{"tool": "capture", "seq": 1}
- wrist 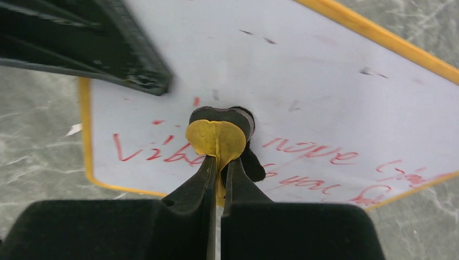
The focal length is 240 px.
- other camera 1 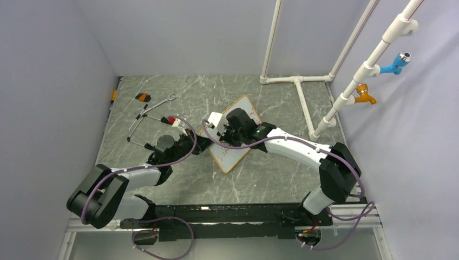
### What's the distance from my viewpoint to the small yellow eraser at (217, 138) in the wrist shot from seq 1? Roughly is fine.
The small yellow eraser at (217, 138) in the wrist shot from seq 1 sits about 5 inches away.

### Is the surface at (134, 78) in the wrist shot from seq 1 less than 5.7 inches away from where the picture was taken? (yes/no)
yes

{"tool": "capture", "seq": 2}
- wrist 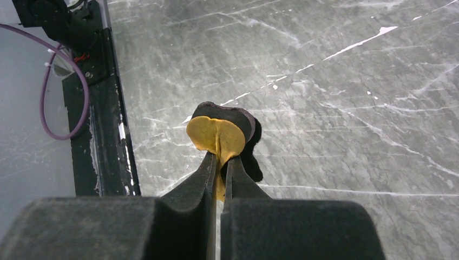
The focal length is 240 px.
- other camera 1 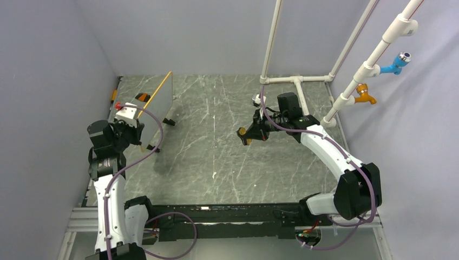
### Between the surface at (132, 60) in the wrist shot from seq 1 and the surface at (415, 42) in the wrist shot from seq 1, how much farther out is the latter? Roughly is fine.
About 8 inches further away.

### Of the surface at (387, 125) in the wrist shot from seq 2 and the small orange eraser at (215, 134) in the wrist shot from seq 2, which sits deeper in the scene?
The surface at (387, 125) in the wrist shot from seq 2 sits farther back.

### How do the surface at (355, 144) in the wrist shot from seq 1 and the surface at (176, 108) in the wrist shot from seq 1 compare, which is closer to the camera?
The nearer one is the surface at (176, 108) in the wrist shot from seq 1.

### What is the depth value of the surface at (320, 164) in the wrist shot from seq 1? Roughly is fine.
It's about 7 inches away.

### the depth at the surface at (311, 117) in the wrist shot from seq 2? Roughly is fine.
Maybe 12 inches.

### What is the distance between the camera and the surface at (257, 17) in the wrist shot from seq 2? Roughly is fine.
The surface at (257, 17) in the wrist shot from seq 2 sits about 15 inches away.

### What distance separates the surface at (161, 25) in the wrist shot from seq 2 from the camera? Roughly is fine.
About 17 inches from the camera.

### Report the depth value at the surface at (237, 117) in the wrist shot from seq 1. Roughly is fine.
5 inches or so.

